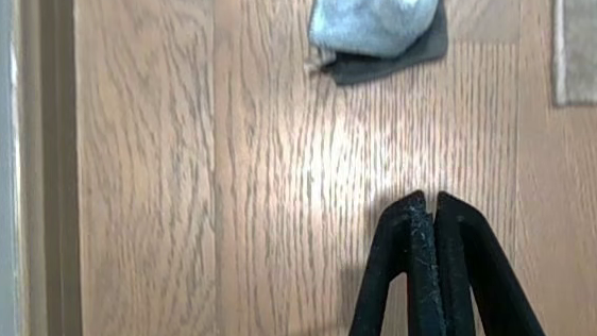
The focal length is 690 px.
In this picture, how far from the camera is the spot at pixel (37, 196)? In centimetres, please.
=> Estimated at 55.2 centimetres.
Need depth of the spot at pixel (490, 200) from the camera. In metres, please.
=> 0.572 metres, roughly.
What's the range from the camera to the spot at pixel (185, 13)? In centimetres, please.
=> Around 60.6 centimetres.
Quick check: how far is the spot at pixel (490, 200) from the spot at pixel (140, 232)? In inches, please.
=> Approximately 11.7 inches.
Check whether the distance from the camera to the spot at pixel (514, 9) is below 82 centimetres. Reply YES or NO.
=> YES
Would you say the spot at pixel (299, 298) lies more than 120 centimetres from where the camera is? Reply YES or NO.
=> NO
